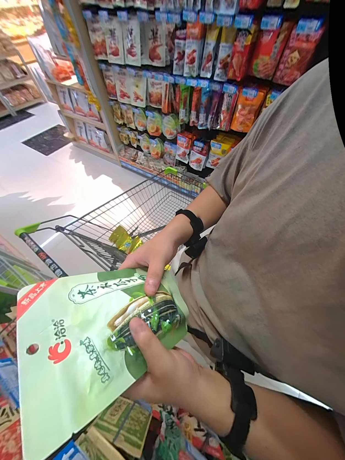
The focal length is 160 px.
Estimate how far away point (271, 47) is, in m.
0.937
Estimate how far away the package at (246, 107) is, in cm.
119.7
